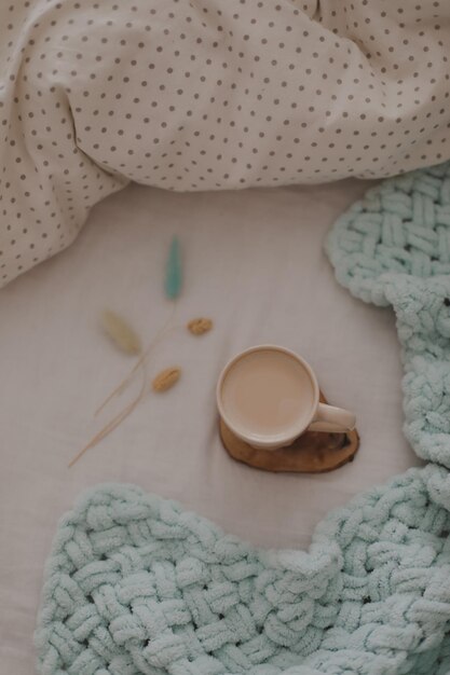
What length does the dried beige grass spike at (121, 332) have? -> 4.9 cm
What length does the dried plant stem at (138, 361) have? -> 12.5 cm
What length does the white ceramic mug have? -> 12.3 cm
What length does the wooden coaster have? -> 11.4 cm
